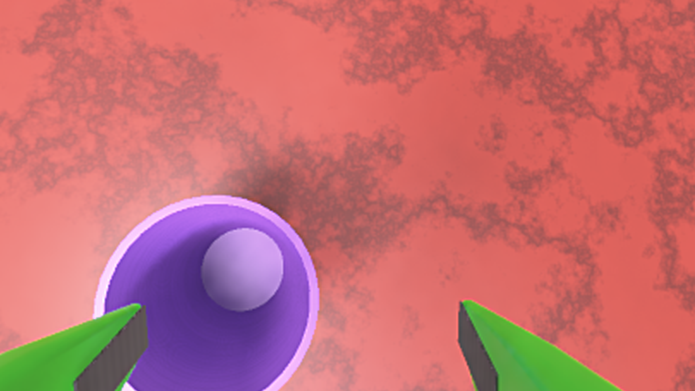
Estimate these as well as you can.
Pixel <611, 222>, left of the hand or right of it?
For pixel <611, 222>, it's right.

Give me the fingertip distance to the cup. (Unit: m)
It's 0.185 meters.

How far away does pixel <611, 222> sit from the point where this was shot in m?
Looks like 0.311 meters.

